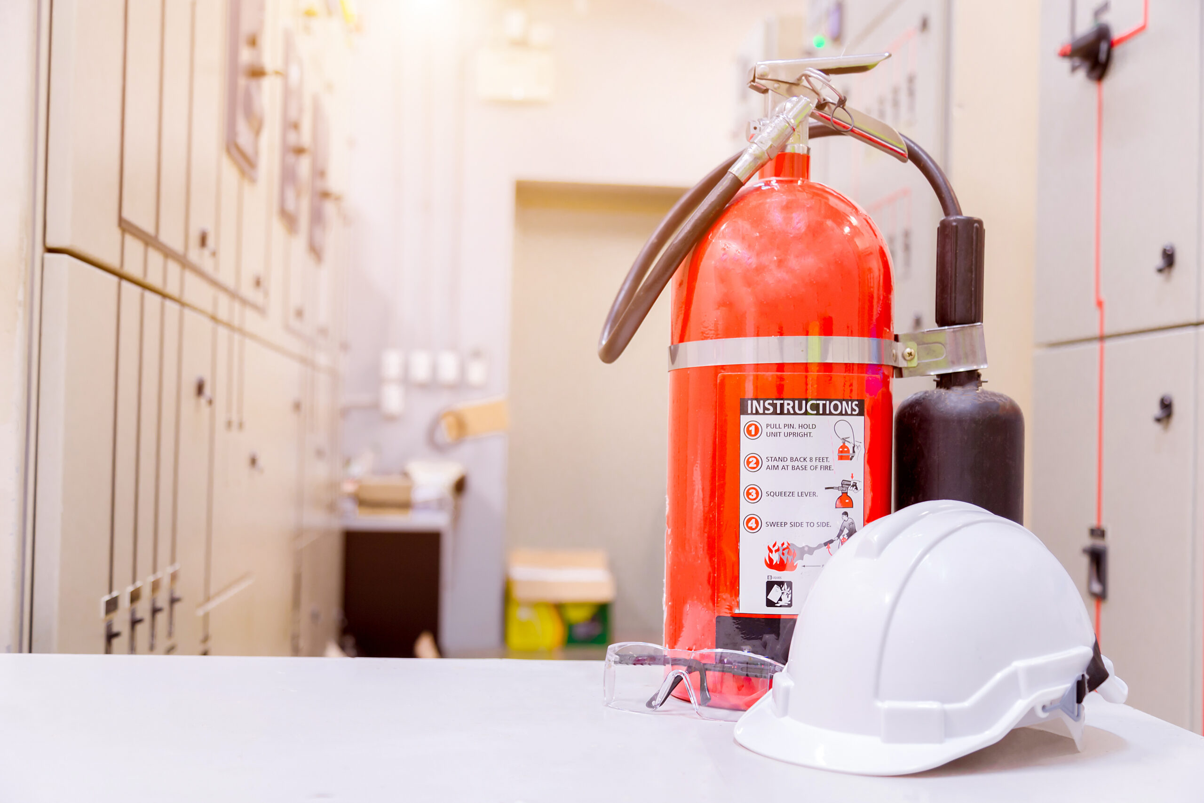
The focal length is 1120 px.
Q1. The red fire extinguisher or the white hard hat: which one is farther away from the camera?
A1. The red fire extinguisher.

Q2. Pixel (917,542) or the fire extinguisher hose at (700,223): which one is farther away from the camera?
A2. The fire extinguisher hose at (700,223).

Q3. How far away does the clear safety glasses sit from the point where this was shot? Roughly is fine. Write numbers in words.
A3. Ninety centimetres.

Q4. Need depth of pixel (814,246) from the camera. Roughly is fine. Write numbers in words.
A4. Ninety-four centimetres.

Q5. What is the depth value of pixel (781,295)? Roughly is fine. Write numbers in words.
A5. Ninety-three centimetres.

